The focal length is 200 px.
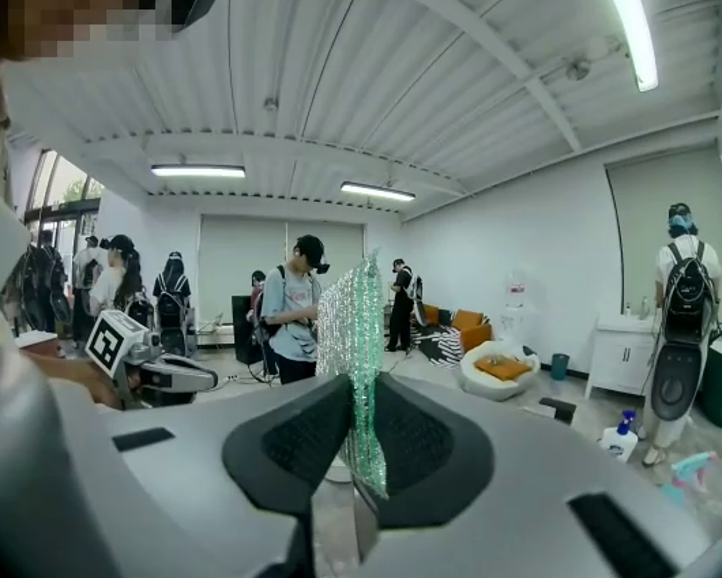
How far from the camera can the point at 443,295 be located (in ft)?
12.67

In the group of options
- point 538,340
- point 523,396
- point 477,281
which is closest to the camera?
point 523,396

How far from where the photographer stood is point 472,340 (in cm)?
272.7

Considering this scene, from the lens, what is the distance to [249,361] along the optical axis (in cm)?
280.8

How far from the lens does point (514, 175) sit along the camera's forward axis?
220.9 cm

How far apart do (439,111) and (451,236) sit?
2423mm

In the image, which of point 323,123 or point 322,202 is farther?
point 322,202

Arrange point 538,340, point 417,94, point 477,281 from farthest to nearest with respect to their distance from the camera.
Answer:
point 477,281
point 538,340
point 417,94

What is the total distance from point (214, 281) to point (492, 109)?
488.1 cm

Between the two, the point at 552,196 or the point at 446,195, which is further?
the point at 446,195

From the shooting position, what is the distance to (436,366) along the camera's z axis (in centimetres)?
282.9

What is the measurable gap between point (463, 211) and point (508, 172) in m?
1.10

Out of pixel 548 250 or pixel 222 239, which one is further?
pixel 222 239

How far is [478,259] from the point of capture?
310.6 centimetres

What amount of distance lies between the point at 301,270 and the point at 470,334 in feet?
8.32

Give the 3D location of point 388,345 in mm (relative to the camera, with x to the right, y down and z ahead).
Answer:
(483, 992, 3534)

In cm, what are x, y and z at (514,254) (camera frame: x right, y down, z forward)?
(222.4, -48.2, 253.8)

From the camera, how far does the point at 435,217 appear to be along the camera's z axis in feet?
13.06

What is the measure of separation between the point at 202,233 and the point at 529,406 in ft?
18.09

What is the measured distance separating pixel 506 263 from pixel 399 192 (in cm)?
192.1

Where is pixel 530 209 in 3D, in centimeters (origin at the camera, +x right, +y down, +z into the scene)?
(235.3, -108.2, 223.1)

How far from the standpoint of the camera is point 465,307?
133.81 inches

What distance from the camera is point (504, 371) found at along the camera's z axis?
5.782 ft
